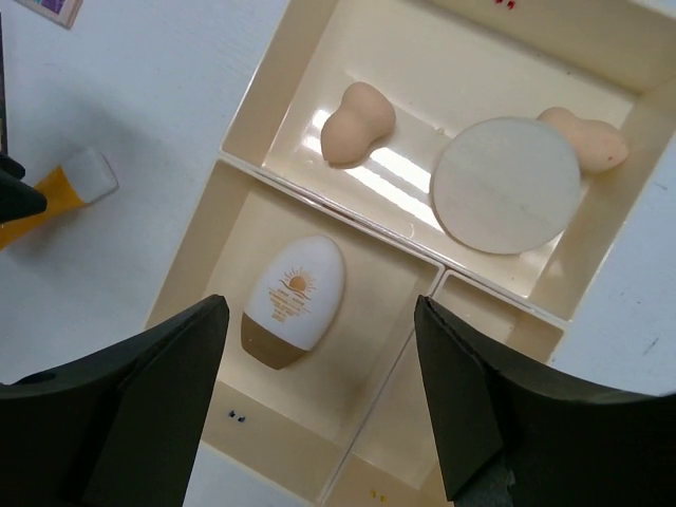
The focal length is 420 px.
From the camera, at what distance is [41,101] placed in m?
0.33

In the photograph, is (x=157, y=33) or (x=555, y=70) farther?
(x=157, y=33)

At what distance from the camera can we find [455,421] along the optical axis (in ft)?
0.33

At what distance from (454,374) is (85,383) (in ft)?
0.26

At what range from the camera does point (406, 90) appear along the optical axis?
292 millimetres

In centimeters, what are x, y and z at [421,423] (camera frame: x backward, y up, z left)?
(-30.5, -12.1, -6.2)

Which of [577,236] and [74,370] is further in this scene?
[577,236]

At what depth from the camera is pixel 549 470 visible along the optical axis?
0.06m

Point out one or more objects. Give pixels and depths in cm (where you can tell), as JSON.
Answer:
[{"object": "cream disc", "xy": [507, 185], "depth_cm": 25.7}, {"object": "box", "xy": [349, 188], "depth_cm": 30.1}, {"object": "small colourful palette", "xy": [51, 8]}]

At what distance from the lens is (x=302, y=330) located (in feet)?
0.94

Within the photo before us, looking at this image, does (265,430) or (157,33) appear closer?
(265,430)

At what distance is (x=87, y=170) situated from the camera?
33.2 centimetres

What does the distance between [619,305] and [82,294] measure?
1.352 feet

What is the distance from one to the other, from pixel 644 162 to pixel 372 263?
0.17 metres

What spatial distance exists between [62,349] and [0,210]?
143 millimetres

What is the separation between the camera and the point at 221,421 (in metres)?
0.28

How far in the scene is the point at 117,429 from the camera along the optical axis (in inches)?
2.92

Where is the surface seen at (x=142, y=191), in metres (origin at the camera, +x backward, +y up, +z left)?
(-0.327, 0.054, 0.156)
